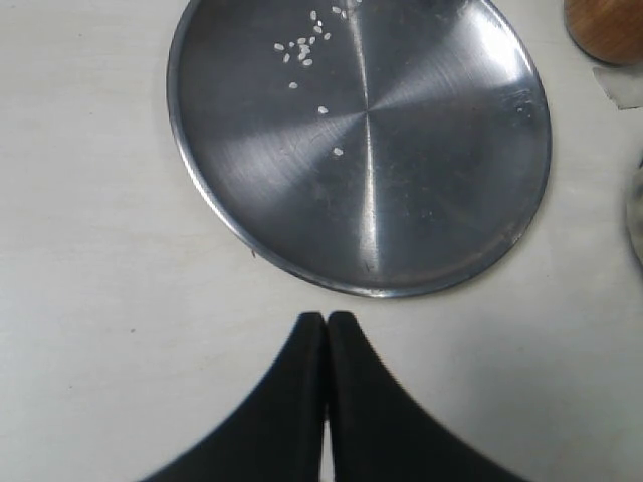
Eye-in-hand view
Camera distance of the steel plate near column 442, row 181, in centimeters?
25.9 cm
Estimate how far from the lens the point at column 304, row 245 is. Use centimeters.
22.9 cm
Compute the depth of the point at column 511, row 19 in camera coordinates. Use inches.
12.1 in
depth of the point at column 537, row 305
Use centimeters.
25.6 cm
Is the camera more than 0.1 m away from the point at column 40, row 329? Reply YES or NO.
YES
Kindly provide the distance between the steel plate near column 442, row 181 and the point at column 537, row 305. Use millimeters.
80 mm
